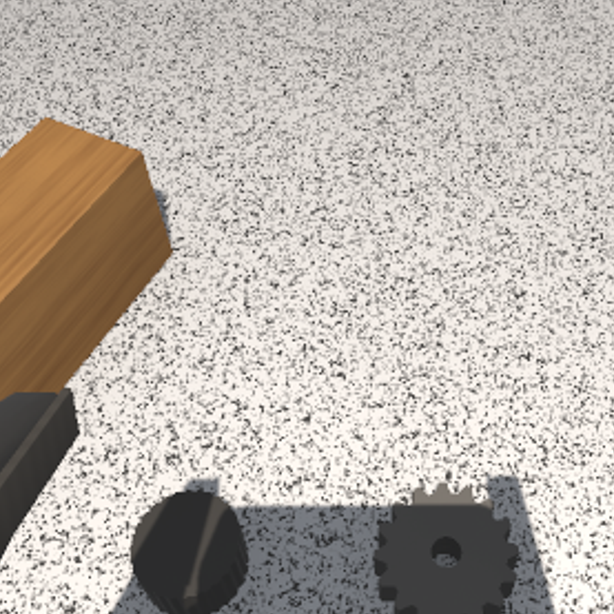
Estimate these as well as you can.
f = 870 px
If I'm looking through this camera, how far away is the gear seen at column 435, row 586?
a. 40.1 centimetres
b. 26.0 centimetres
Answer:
b
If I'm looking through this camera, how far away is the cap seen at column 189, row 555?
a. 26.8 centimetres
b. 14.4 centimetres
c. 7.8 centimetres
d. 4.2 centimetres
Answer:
a
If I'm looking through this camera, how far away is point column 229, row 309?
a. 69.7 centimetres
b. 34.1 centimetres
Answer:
b
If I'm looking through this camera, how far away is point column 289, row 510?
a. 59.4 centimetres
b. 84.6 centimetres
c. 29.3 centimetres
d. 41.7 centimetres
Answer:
c
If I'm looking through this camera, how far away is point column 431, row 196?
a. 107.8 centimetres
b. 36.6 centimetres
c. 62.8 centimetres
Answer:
b
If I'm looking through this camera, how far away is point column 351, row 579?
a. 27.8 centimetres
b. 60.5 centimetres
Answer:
a
